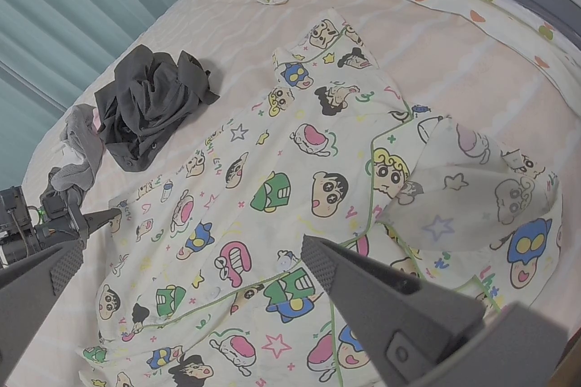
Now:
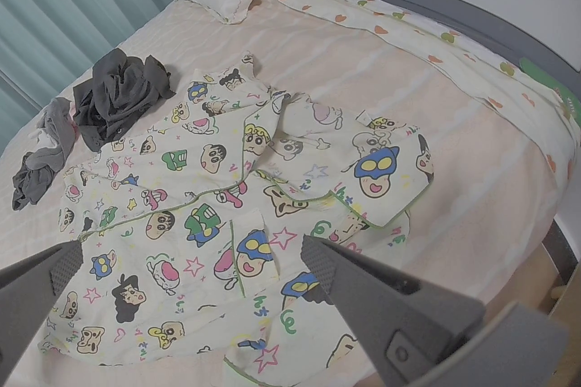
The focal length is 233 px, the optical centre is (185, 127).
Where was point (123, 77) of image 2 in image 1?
[153, 83]
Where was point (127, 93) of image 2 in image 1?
[160, 102]
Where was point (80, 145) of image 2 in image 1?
[109, 160]
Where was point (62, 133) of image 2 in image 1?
[88, 146]
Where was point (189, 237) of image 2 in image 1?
[270, 307]
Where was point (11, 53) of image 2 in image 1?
[27, 57]
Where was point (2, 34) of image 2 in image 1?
[16, 39]
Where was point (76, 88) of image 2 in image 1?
[97, 94]
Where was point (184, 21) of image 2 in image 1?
[213, 5]
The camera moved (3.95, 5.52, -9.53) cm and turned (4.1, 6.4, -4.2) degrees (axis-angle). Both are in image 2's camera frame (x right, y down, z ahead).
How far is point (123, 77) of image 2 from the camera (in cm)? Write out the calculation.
In image 1: (153, 83)
Lens distortion: small
Corrected for the turn = (153, 83) rotated by (-4.1, -6.4, 4.2) degrees = (129, 96)
Shift in y = 96 - 77 = 19 px
Pixels from centre = 96 - 127 = -31 px
Depth = (focal length · move down - pixels from centre · move ahead) / shift = (233 · 5.52 - (-31) · (-9.53)) / 19 = (1286.16 - 295.43) / 19 = 990.73 / 19 = 52.1 cm
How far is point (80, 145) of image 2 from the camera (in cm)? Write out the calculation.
In image 1: (109, 160)
Lens distortion: too large to triangulate
Depth ≈ 66.3 cm
